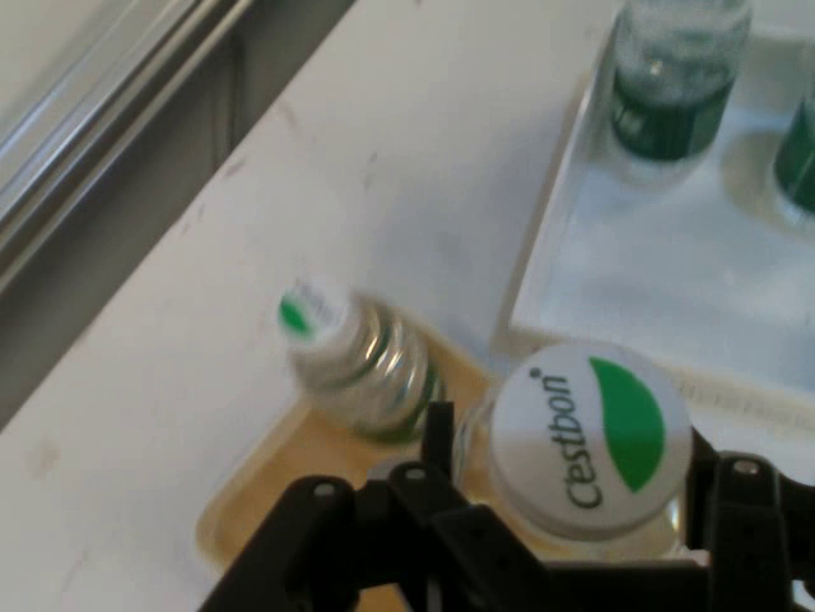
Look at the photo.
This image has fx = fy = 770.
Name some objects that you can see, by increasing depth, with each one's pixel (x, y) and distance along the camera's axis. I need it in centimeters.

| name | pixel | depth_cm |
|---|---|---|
| white tray | [701, 276] | 45.1 |
| wooden tray | [304, 443] | 46.6 |

